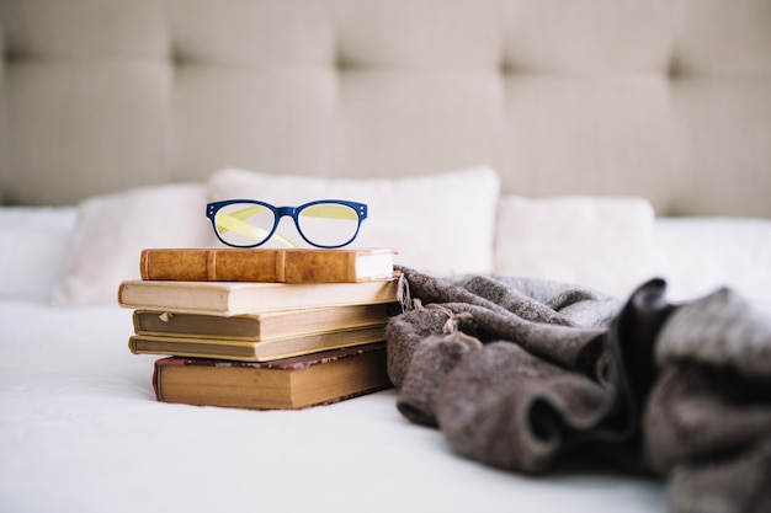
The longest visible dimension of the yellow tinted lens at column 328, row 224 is 5.6 cm.
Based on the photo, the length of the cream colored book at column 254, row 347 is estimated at 19.2 cm.
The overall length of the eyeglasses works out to 14.7 cm.
